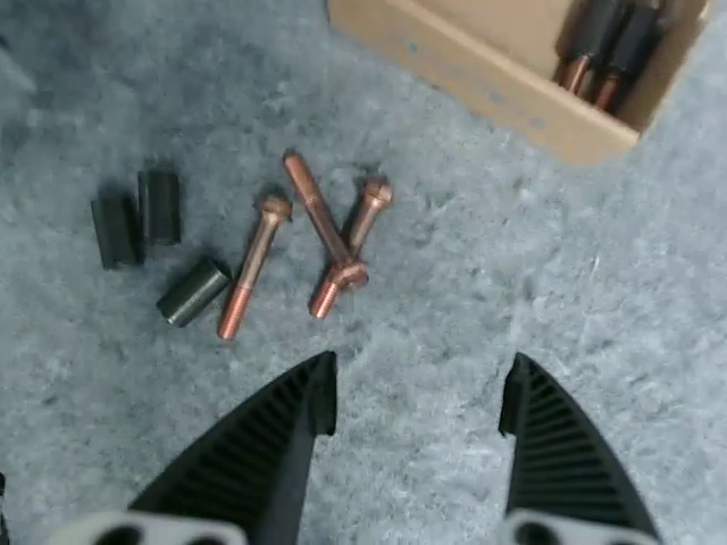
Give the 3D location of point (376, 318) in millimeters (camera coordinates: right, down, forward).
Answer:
(0, 23, 258)

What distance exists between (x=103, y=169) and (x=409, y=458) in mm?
209

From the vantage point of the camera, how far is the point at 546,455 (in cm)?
9.2

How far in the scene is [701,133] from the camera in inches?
10.67

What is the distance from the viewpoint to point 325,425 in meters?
0.120

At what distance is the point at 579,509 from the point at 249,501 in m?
0.052

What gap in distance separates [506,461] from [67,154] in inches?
10.51

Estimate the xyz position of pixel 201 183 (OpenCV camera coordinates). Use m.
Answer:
(-0.088, -0.045, 0.258)

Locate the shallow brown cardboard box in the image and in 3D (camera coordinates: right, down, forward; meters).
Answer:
(489, 89), at (0.052, -0.085, 0.239)

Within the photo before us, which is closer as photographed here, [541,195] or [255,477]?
[255,477]

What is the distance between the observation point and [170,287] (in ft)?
0.837

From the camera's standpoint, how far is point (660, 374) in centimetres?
26.3

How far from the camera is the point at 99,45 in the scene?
260 millimetres

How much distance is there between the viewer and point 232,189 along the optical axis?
259 millimetres

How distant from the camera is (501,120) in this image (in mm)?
261

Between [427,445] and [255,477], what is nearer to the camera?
[255,477]

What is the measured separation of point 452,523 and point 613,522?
19.8 centimetres
